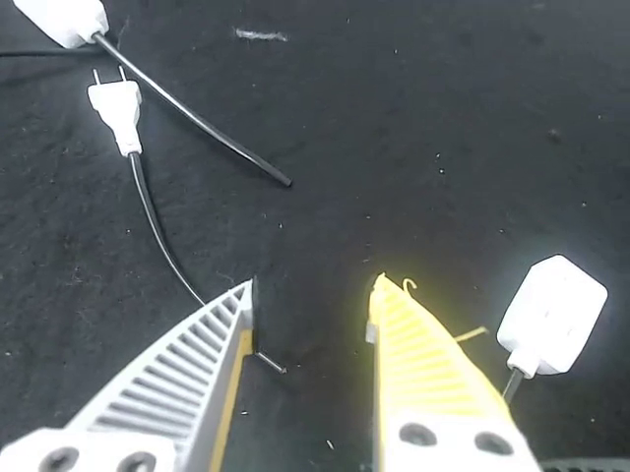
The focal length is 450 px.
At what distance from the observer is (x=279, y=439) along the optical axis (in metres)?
0.175

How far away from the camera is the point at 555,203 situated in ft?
0.809

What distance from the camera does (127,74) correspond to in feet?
0.772

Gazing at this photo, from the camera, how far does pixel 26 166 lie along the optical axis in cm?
20.5

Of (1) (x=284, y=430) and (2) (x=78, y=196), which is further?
(2) (x=78, y=196)

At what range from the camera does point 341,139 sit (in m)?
0.242

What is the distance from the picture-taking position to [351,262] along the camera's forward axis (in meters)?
0.212

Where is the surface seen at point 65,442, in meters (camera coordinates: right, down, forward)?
(-0.037, 0.033, 0.070)

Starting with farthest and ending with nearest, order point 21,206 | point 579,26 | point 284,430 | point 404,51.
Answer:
1. point 579,26
2. point 404,51
3. point 21,206
4. point 284,430

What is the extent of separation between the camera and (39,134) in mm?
213

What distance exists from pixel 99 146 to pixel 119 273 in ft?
0.218

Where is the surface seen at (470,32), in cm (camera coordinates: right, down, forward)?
(11.0, -13.0, 29.7)

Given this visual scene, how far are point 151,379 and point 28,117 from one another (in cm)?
18.3

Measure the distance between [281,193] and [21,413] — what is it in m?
0.138

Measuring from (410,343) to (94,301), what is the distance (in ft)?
0.460

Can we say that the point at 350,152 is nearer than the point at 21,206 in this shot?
No

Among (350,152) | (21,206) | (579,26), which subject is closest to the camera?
(21,206)

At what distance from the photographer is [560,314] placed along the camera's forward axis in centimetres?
19.9

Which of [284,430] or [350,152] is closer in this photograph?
[284,430]

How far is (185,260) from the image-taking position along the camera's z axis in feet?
0.651

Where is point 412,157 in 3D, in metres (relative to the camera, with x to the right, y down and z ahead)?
(0.060, -0.039, 0.245)

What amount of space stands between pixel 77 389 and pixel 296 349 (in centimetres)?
8.6

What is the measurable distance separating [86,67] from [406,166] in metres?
0.176
